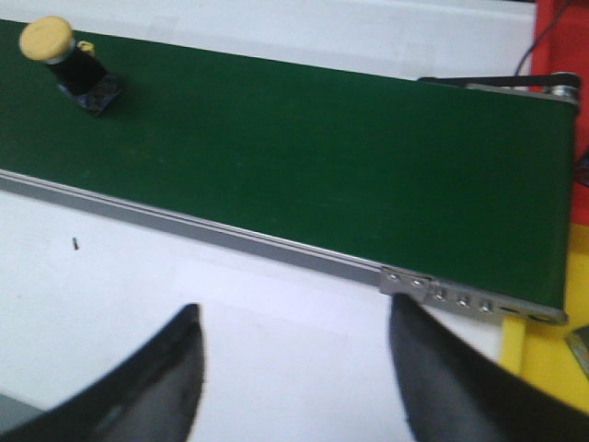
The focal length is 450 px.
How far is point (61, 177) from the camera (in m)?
0.367
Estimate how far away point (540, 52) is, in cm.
39.3
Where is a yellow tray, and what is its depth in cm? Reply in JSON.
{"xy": [537, 354], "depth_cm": 32.6}
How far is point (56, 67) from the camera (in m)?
0.344
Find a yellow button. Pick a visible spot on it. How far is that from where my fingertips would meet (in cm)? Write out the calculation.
Where the fingertips would meet: pixel (300, 333), depth ≈ 11.7 cm
Yellow button: pixel (46, 37), depth ≈ 33.0 cm
Ahead = object depth - fingertip depth = 33.0 - 11.7 = 21.3 cm
Right of the fingertips ≈ -18.3 cm
Down from the fingertips ≈ -15.8 cm
Total distance = √(ahead² + right² + down²) = √(21.3² + (-18.3)² + (-15.8)²) = 32.2 cm
